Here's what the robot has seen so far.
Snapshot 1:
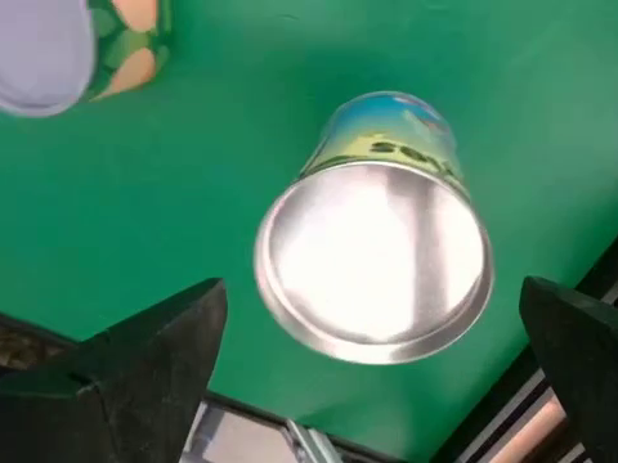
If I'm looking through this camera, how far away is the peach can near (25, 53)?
18 centimeters

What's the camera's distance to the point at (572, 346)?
8 centimeters

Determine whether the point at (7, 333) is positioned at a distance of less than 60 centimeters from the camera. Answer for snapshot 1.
Yes

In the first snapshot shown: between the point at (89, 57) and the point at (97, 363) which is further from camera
The point at (89, 57)

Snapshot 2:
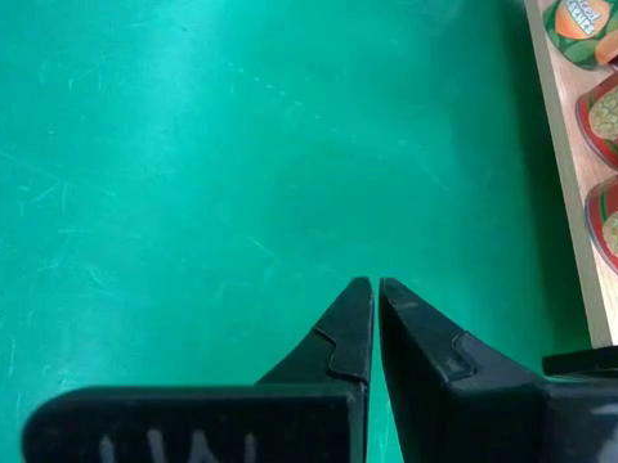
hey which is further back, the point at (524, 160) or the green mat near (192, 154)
The point at (524, 160)

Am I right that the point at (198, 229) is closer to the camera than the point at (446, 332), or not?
No

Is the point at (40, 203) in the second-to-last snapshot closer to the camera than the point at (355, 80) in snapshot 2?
No

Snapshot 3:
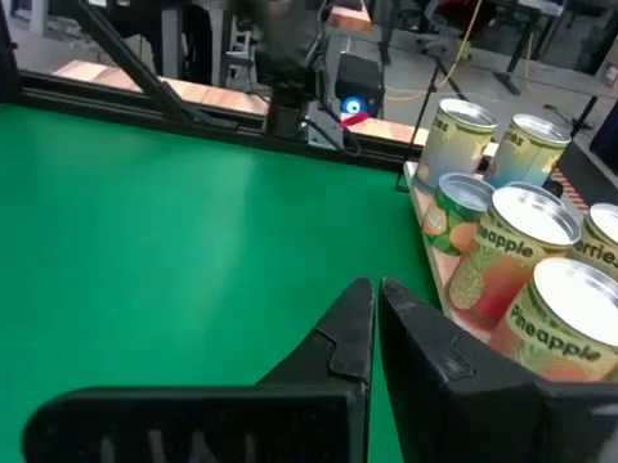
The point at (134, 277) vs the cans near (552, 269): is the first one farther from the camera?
Yes

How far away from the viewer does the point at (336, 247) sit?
45 centimeters

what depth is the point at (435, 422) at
6 centimeters

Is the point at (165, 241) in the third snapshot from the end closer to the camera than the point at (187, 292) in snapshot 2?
No

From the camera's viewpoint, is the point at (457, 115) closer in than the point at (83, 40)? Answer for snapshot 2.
No

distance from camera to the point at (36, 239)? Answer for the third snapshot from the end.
34 centimeters

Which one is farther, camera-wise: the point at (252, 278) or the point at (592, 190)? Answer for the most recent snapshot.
The point at (592, 190)

